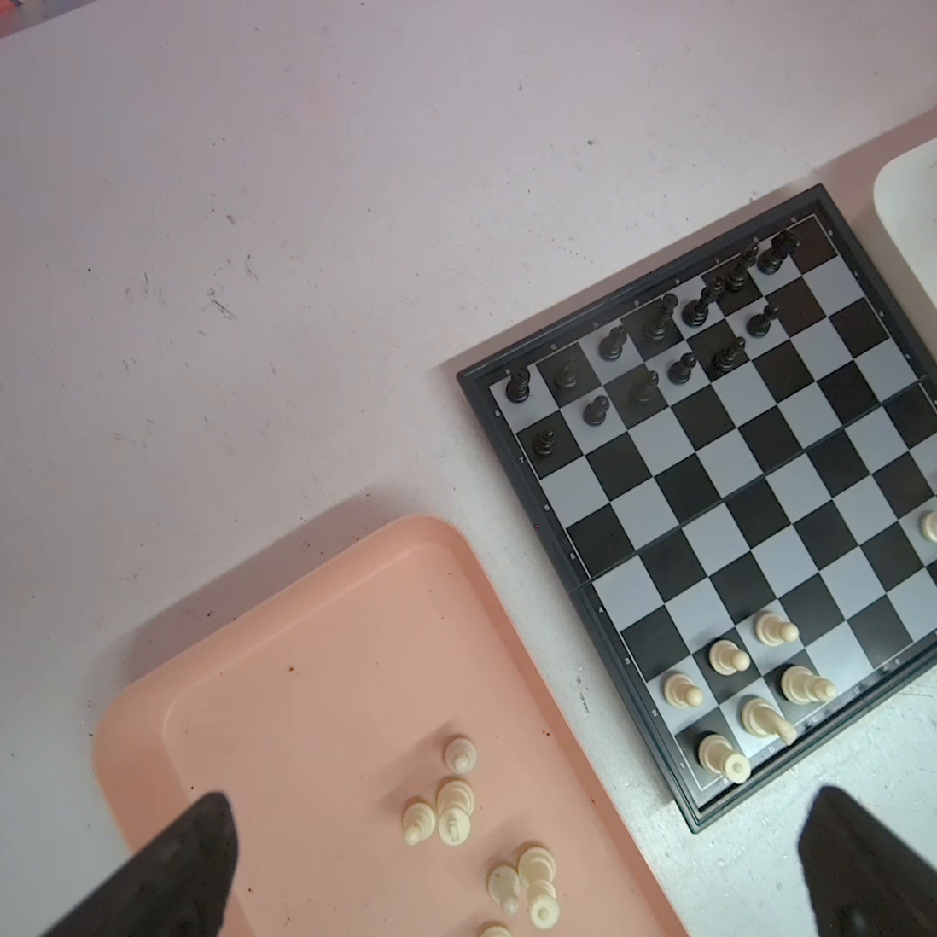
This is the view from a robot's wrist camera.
Image-space vertical direction needed to move the board at (746, 492) onto the pink tray at (308, 712): up or down?
[A] up [B] down
=> B
Where the pink tray at (308, 712) is the reference, is the board at (746, 492) right or left of it in the photo?
[A] left [B] right
=> B
